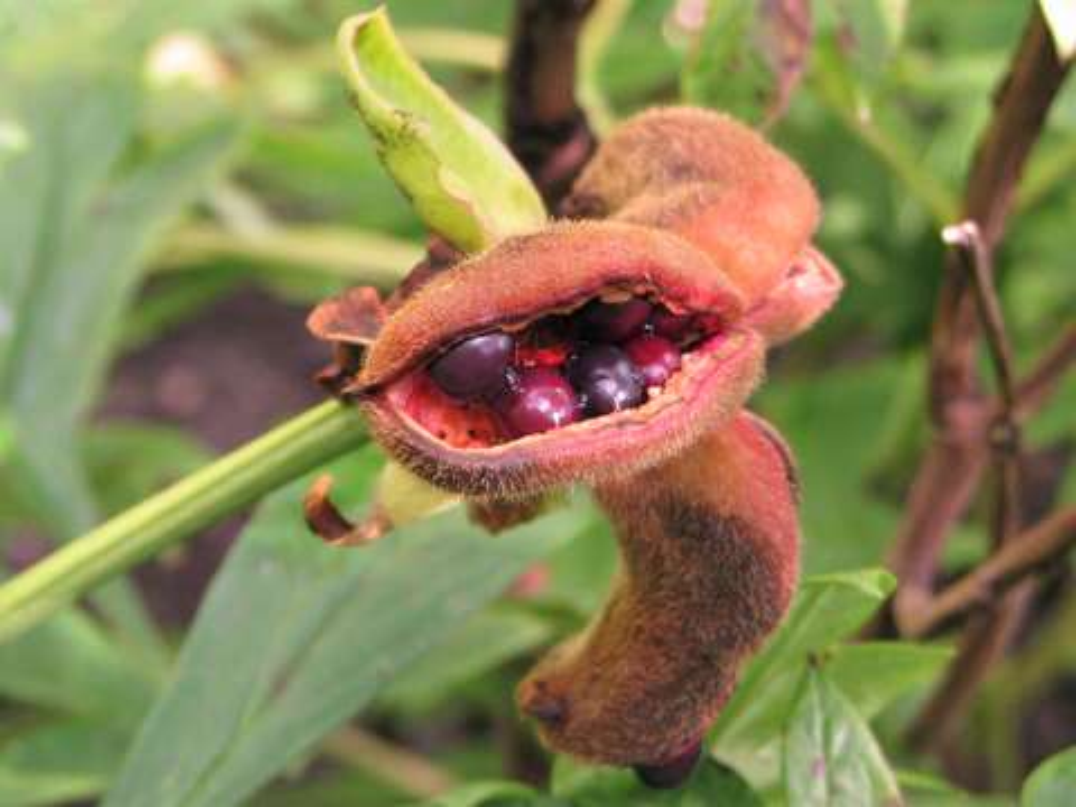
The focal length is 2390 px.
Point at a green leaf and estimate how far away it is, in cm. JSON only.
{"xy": [794, 651], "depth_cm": 24.7}
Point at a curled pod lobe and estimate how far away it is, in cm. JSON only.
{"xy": [675, 601], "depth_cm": 22.6}
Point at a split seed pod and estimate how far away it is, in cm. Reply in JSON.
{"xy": [637, 458], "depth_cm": 20.8}
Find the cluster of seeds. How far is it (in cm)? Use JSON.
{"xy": [568, 364], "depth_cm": 22.0}
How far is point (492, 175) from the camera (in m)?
0.232
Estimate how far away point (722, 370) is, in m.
0.218
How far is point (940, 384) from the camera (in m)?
0.292
